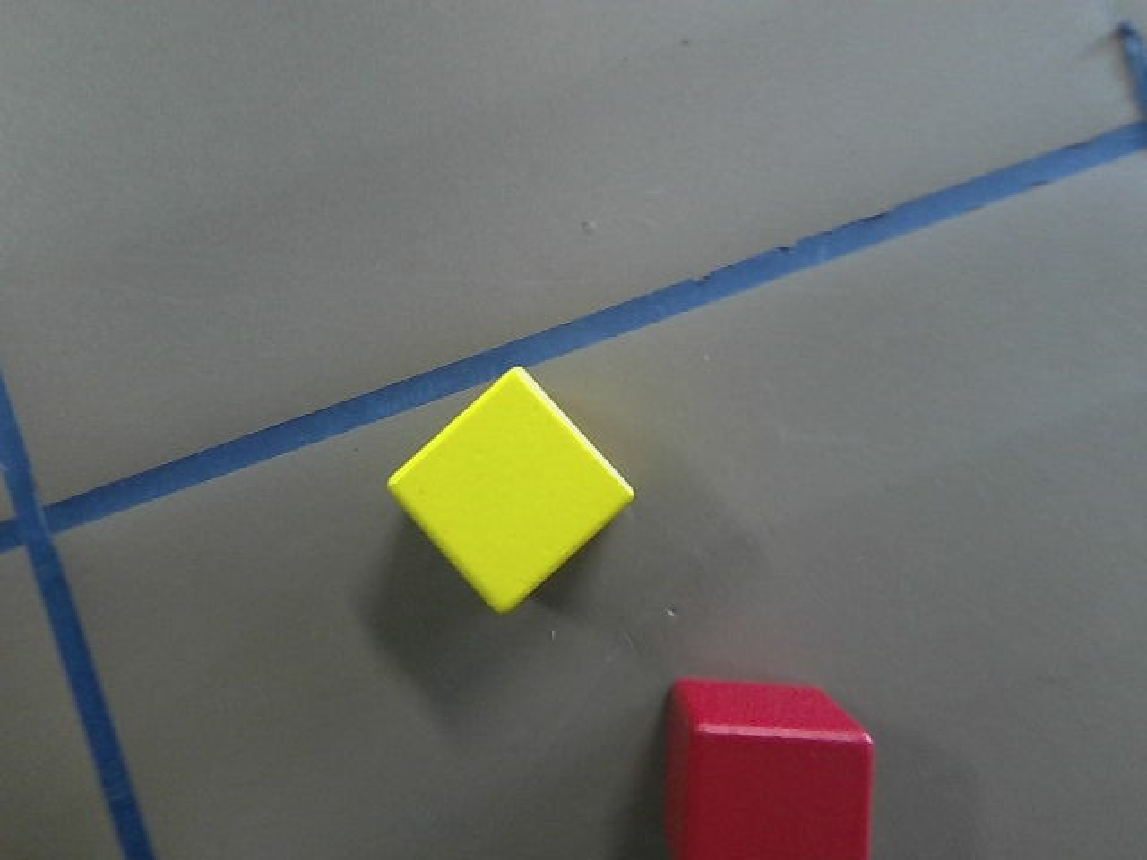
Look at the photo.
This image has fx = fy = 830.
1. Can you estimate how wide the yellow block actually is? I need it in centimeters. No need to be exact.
5 centimetres.
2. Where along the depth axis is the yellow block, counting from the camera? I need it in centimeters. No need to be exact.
23 centimetres.
